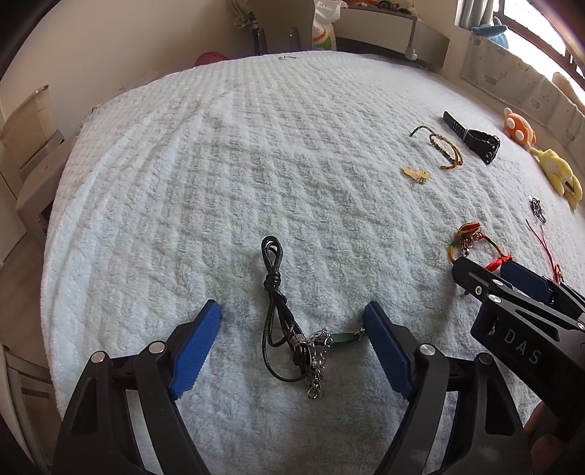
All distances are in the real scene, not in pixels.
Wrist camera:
The distance from pixel 303,367 to pixel 231,253 is 7.6 cm.
The nearer to the camera, of pixel 238,68 and pixel 373,416, is pixel 373,416.
Straight-line distance, pixel 238,68 to pixel 275,233: 49.4 cm.
The camera sees pixel 231,253 at a depth of 13.0 cm.
From where the picture was taken, pixel 275,233 is about 13.9 cm away.
The depth of pixel 303,367 is 9.4 cm.
